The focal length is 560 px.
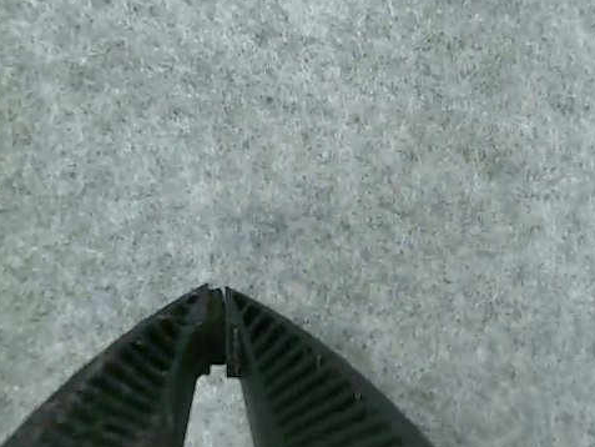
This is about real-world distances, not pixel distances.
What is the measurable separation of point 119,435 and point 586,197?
6.22 inches

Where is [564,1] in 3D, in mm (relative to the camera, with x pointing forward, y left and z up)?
(184, -84, 70)

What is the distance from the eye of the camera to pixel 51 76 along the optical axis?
0.142 metres

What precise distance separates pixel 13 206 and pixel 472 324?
0.131 m

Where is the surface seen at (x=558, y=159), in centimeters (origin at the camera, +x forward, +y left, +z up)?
(18.1, -8.0, 2.0)

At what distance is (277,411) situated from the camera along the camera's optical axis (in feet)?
0.315

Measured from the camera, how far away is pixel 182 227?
0.149 metres

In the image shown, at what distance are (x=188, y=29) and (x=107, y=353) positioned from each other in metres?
0.091

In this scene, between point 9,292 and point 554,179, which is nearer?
point 9,292

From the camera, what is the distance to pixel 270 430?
0.306 ft

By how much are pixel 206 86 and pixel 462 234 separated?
0.086 metres

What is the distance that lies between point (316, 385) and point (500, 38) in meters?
0.128

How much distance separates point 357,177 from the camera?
0.163 meters

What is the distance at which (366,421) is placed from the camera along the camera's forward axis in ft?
0.301

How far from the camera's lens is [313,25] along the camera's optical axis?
16.2cm

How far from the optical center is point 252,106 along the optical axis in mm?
156

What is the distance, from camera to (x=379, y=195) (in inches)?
6.48

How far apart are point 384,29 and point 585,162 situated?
0.251 ft

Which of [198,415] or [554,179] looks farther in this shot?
[554,179]

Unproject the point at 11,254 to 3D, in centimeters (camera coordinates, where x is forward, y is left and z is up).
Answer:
(13.7, 7.1, -0.8)

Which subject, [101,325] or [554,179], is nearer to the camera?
[101,325]
